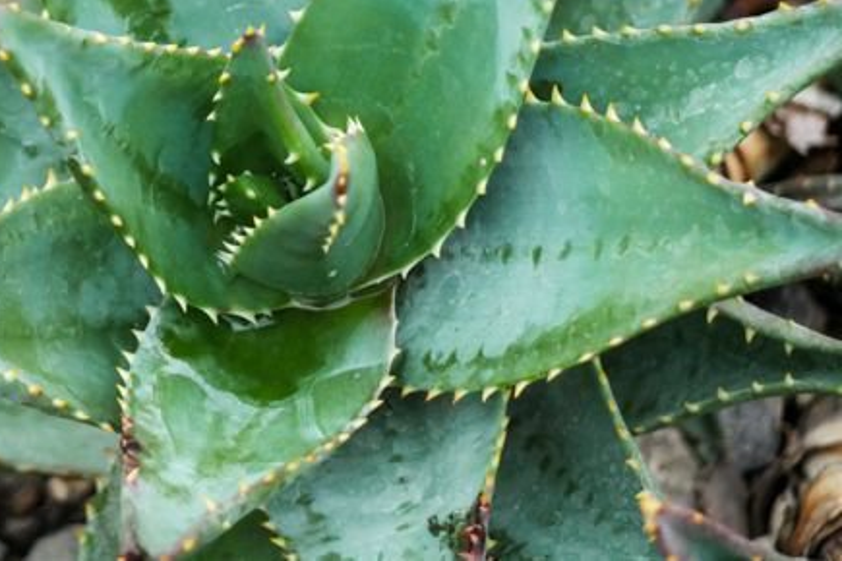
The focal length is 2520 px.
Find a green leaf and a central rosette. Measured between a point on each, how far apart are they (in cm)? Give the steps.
Green leaf: at (461, 8), depth ≈ 67.9 cm
Central rosette: at (289, 182), depth ≈ 67.4 cm
Offset in the image plane ≈ 6.6 cm
Depth offset = 67.9 − 67.4 = 0.5 cm
Straight-line distance = √(offset in the image plane² + depth offset²) = √(6.6² + 0.5²) = 6.6 cm
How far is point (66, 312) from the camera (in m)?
0.699
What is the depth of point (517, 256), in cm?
68.2
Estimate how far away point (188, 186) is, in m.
0.684
